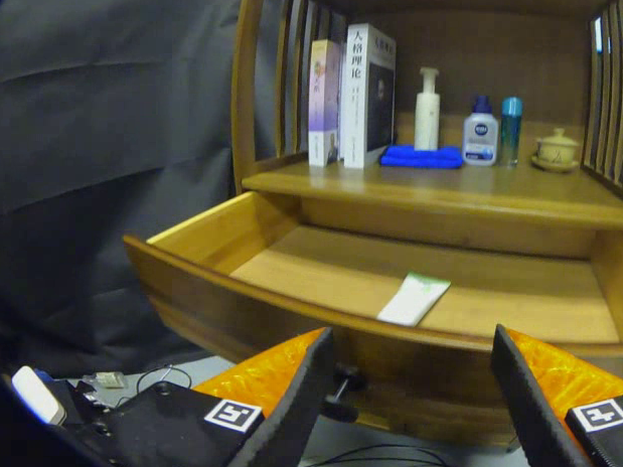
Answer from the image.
What's the straight distance from the countertop at (453, 190) over to the folded blue cloth at (421, 158)? No need to be exact. Spell it out. Answer: sixteen centimetres
Which is farther from the spot the photo was taken from, the small white bottle at (478, 132) or the countertop at (453, 190)? Answer: the small white bottle
Along the viewing direction, how far away is the flat white tube at (415, 298)? No need to be exact. Spell it out. Answer: thirty-six centimetres
the depth at the lidded cup at (555, 151)? No need to be exact. Spell it out. Answer: forty-two centimetres
What depth does the camera see the folded blue cloth at (421, 158) at? No need to be exact. Spell it out. Answer: fifty centimetres
does the white pump bottle at (428, 110) sit further than 86 centimetres away from the lens Answer: no
Work out how far the point at (327, 245) is from the camera's viewpoint. No need to be exact. Spell it out. Answer: fifty-two centimetres
What's the distance between the white pump bottle at (428, 110) and the flat white tube at (415, 298)? No need to be exact. Spell it out. Answer: thirty-eight centimetres
